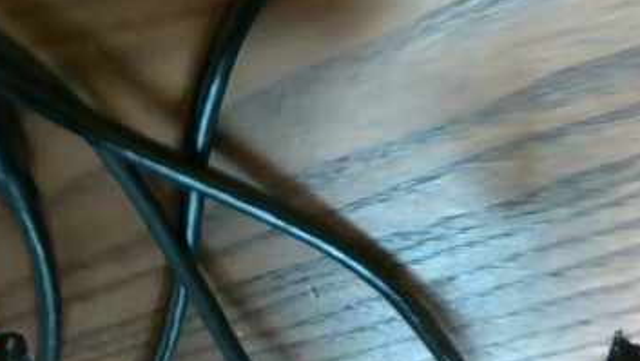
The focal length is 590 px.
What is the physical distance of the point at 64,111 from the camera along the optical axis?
0.094 meters

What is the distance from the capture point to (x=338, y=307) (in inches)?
4.83

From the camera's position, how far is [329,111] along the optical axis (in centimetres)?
10.1

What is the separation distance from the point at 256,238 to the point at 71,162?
3.6cm

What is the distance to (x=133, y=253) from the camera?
11.5 centimetres

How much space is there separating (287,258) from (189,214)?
21mm

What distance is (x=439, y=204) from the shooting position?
0.111 m

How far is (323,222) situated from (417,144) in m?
0.023

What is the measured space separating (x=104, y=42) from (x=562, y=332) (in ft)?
0.355

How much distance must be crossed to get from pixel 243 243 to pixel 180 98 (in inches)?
1.24

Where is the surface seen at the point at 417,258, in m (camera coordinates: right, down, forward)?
(0.019, 0.015, 0.117)

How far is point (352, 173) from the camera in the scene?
0.107 m

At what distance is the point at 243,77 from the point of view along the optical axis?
98 millimetres

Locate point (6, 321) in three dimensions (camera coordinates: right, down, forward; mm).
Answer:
(-65, 30, 124)

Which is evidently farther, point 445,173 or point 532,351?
point 532,351

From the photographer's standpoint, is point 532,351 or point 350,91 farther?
point 532,351

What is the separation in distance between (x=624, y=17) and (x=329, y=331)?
8.2cm

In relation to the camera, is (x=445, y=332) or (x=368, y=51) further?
(x=445, y=332)

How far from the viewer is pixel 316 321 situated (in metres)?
0.125

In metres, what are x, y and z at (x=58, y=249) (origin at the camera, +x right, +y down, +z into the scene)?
(-0.051, 0.013, 0.115)

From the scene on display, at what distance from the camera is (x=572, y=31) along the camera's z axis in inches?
3.72
